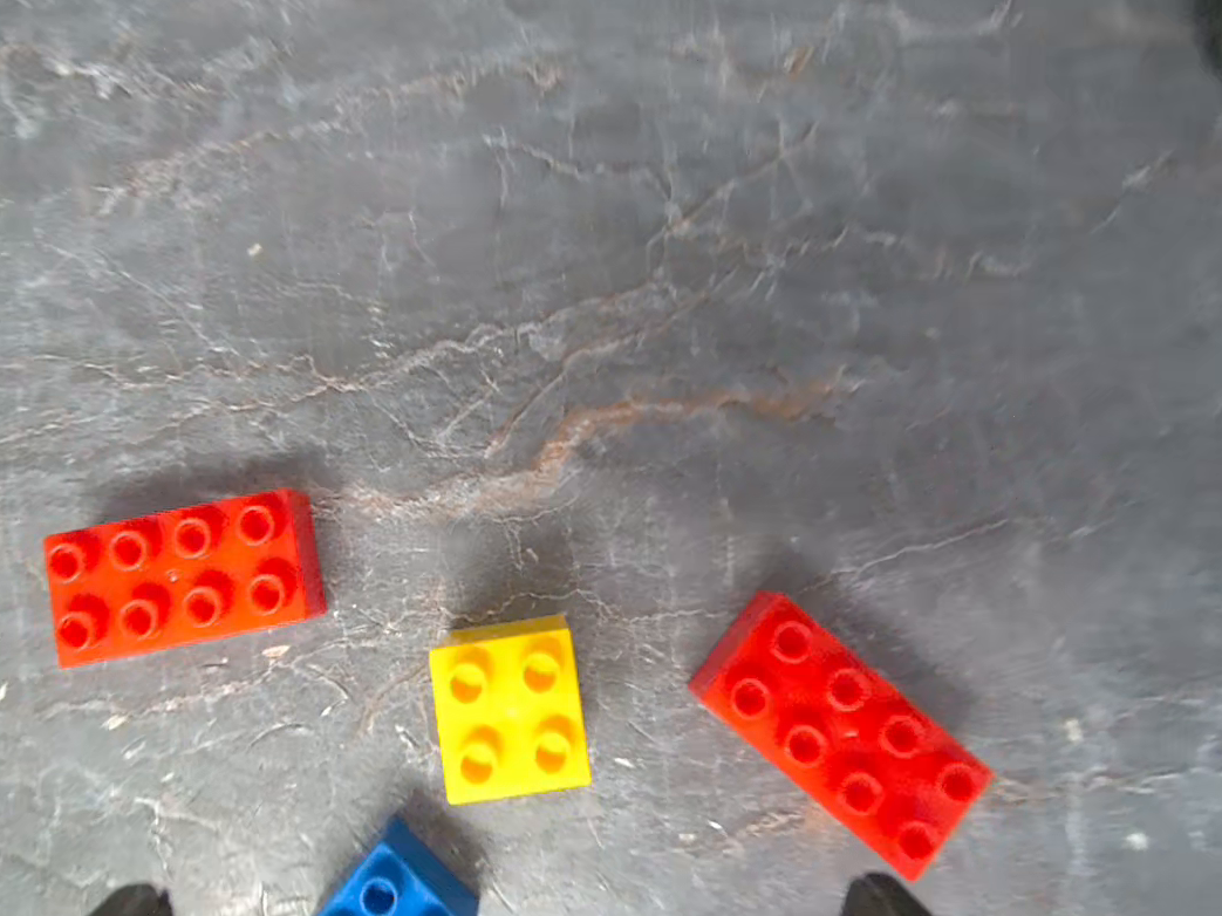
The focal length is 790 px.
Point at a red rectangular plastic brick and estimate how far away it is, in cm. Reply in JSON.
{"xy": [806, 703], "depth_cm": 19.1}
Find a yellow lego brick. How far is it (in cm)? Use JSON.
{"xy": [510, 703], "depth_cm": 17.4}
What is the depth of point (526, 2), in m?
0.223
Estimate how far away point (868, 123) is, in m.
0.218
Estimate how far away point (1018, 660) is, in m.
0.209
